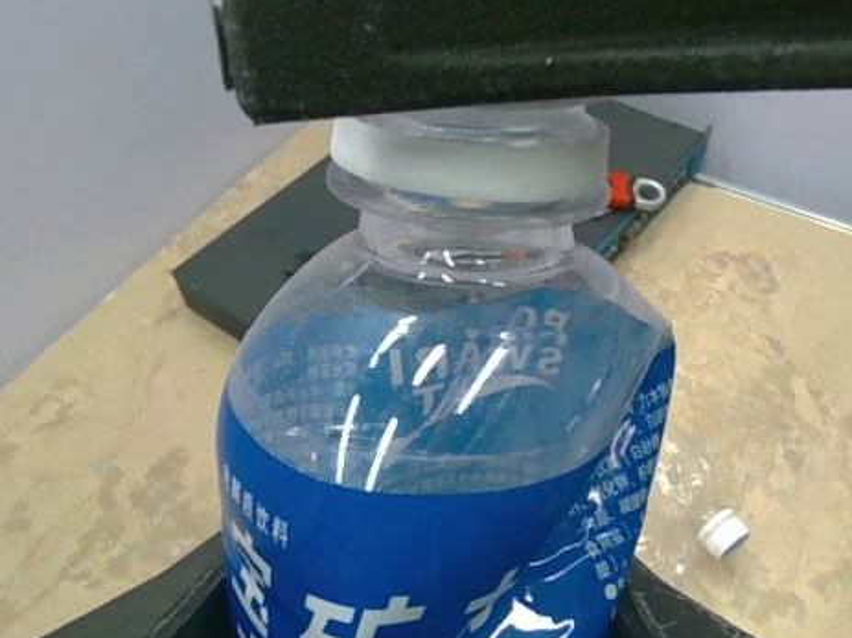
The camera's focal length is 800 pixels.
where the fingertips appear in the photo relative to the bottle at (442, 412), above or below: below
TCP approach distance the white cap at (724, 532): 206 millimetres
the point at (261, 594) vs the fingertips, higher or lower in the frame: lower
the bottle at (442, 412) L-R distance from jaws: right by 5 millimetres
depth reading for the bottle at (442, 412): 83 millimetres
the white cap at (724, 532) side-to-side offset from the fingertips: right by 179 millimetres
